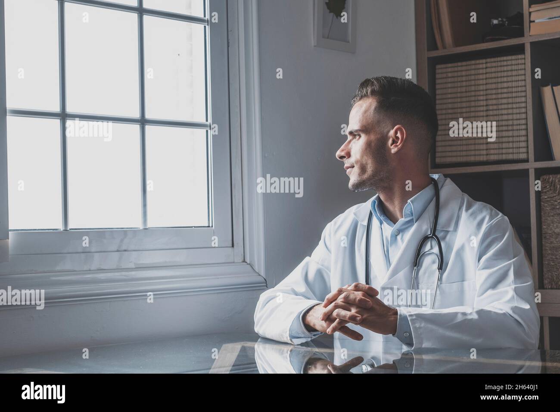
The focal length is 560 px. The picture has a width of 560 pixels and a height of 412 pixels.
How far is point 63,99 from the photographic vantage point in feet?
5.14

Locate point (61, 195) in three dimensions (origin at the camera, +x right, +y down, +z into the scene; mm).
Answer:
(-610, -29, 1564)

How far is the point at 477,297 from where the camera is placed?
1396 millimetres

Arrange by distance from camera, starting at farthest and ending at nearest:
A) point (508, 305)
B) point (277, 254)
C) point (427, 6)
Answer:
1. point (427, 6)
2. point (277, 254)
3. point (508, 305)

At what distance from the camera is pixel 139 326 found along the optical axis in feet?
5.16

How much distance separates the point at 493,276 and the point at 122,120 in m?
1.12

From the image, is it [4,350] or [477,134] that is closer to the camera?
[4,350]

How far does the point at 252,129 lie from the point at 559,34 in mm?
1092

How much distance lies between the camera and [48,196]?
5.06ft

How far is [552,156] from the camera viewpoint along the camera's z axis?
6.52ft

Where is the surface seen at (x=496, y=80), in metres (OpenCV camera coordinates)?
(0.78, -0.45, 2.03)

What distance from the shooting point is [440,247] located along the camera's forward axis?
149cm

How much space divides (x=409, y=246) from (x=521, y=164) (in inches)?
27.4

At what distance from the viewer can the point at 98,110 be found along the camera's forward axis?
163cm

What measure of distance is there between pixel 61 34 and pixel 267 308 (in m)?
0.95

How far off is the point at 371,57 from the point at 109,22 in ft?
3.15

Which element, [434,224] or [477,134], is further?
[477,134]

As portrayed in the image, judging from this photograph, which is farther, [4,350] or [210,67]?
[210,67]

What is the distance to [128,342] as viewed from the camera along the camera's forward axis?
1.54 metres

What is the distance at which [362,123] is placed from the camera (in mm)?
1697

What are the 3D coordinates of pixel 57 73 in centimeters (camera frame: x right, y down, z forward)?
(-62, -37, 157)

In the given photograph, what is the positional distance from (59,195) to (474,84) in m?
1.50

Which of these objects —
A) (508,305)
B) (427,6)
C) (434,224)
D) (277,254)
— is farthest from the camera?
(427,6)
